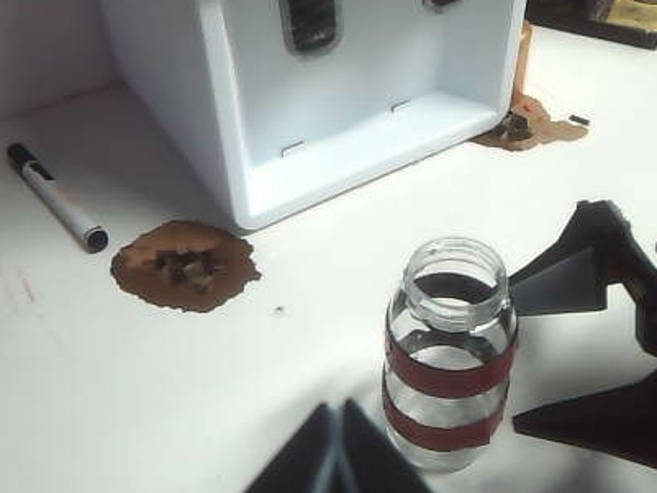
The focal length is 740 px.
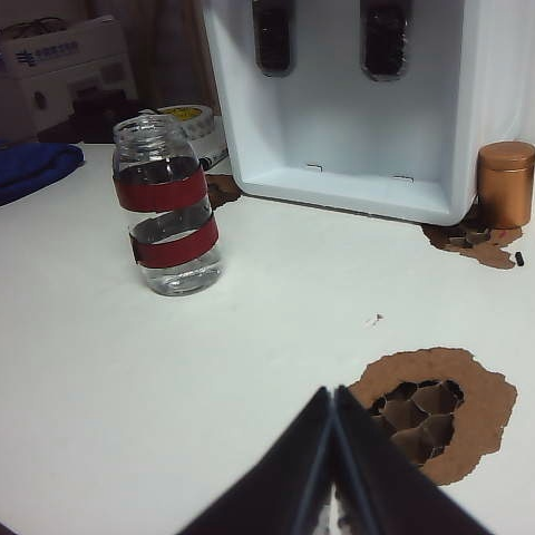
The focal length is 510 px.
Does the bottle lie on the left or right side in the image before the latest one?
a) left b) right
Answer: b
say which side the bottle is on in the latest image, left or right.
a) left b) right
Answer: a
